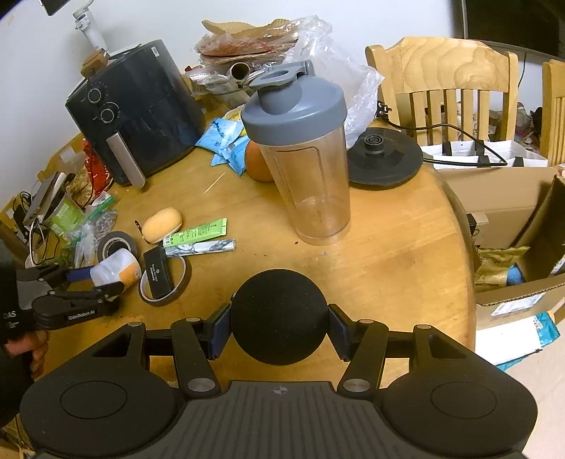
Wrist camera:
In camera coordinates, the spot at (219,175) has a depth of 0.470 metres.
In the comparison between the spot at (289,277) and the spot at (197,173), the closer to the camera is the spot at (289,277).
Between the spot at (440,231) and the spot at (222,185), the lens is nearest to the spot at (440,231).
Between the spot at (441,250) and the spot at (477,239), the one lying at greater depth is the spot at (477,239).
